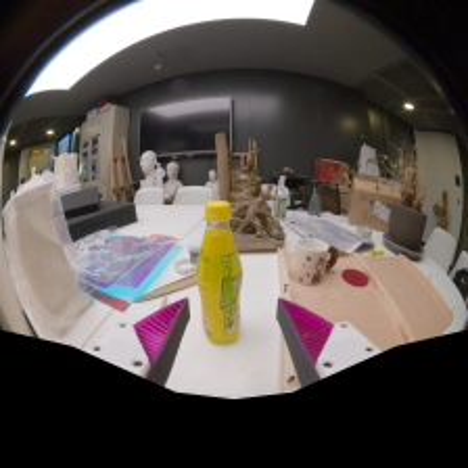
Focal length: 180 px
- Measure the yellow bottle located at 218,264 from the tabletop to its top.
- 0.220 metres.
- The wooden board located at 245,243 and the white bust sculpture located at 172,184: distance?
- 2.170 metres.
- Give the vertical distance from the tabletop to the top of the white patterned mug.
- 0.094 metres.
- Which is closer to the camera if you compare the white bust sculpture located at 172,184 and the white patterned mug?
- The white patterned mug.
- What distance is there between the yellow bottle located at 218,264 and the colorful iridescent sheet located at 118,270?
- 0.331 metres.
